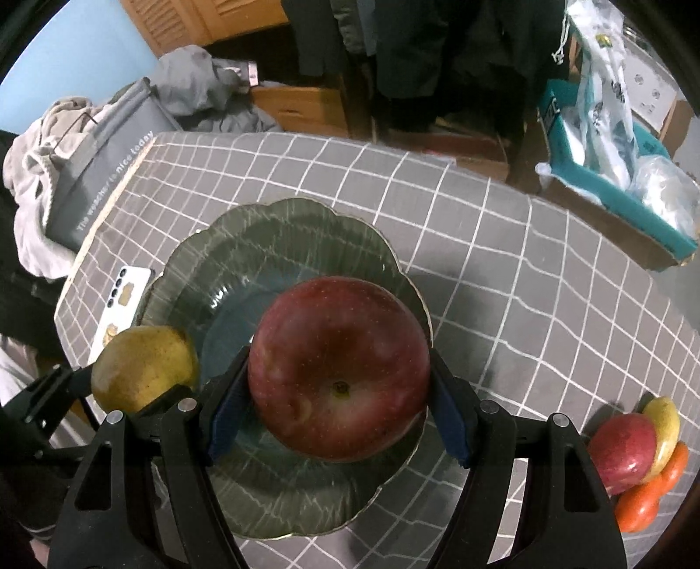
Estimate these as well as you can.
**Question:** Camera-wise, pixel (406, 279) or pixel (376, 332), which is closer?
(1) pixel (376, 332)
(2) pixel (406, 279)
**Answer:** (1)

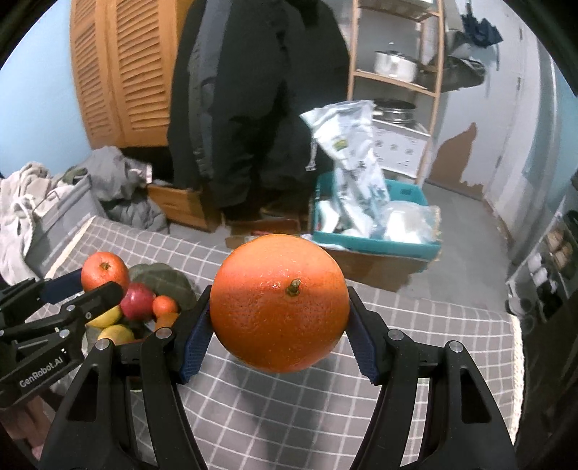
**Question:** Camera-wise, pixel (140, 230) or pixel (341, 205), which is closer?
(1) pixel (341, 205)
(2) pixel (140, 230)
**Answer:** (2)

